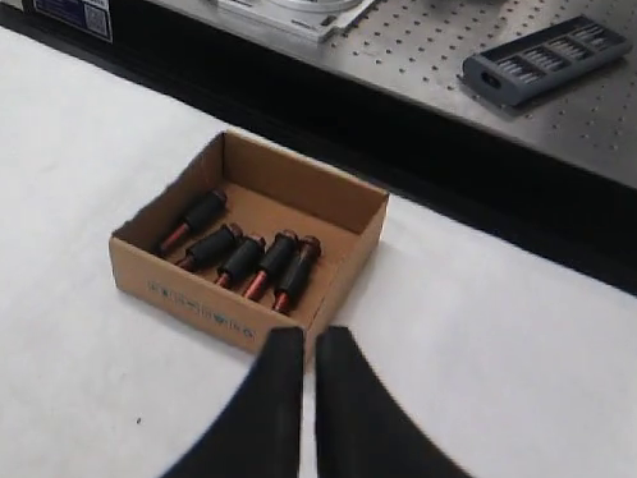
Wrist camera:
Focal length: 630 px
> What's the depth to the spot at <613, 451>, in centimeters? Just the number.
40.2
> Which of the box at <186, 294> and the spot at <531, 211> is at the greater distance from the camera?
spot at <531, 211>
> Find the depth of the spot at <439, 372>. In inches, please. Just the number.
16.8
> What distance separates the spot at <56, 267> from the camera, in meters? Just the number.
0.452
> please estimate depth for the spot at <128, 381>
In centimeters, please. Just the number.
39.9
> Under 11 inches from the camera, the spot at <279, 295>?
no
